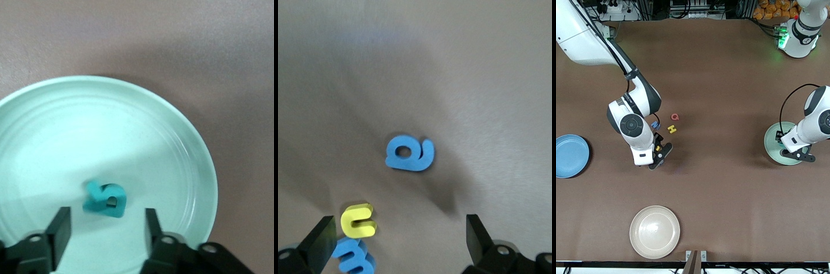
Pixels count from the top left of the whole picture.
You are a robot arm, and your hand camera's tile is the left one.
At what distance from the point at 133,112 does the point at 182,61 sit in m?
0.054

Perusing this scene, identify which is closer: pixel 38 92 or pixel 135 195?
pixel 38 92

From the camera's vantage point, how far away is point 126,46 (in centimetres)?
16.8

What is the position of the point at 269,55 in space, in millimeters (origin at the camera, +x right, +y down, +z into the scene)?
(102, -63, 182)

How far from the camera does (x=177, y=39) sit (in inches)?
6.72

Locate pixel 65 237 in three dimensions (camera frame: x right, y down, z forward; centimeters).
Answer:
(-4.6, 6.4, 14.0)

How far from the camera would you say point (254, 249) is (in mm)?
233

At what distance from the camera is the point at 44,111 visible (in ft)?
0.539

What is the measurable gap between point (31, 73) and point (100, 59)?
52 millimetres

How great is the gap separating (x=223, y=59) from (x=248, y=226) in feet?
0.519

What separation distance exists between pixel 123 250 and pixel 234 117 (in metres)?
0.153

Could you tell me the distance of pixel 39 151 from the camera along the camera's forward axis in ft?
0.580

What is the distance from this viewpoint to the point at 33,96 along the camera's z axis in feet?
0.494

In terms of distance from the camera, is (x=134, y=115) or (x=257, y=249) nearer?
(x=134, y=115)

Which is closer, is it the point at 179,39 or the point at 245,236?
the point at 179,39

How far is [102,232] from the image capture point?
0.202 metres

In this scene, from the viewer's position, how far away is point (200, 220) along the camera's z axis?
0.189 m
